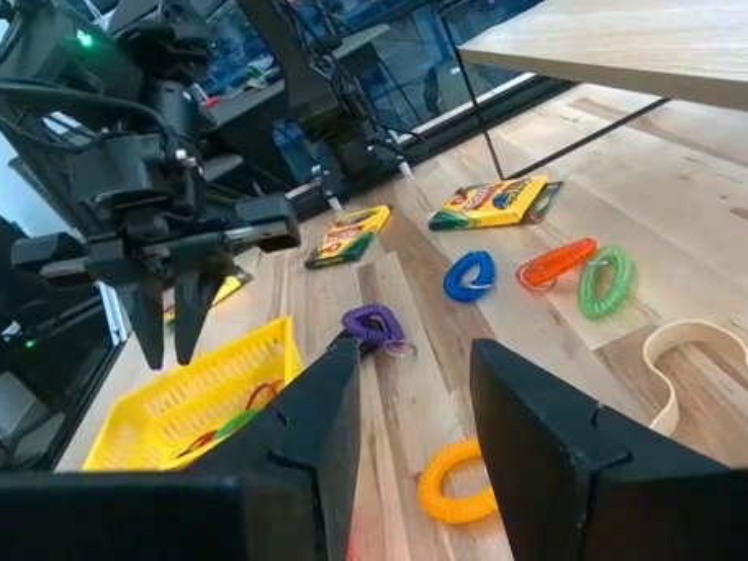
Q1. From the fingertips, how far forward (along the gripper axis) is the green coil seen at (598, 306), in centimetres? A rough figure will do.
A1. 20cm

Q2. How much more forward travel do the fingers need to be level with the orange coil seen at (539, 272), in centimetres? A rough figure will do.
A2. 26cm

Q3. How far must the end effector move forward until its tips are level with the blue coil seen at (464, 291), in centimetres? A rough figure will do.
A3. 28cm

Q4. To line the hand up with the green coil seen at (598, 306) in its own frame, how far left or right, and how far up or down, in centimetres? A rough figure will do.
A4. 12cm right, then 8cm down

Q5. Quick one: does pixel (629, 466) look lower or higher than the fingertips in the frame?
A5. lower

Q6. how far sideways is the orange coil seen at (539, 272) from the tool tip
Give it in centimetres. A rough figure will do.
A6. 10cm right

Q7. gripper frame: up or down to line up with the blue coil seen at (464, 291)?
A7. down

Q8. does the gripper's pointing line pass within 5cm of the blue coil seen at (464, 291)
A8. no

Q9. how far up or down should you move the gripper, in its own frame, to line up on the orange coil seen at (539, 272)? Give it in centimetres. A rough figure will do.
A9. 8cm down

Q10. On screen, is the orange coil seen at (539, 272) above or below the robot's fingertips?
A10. above

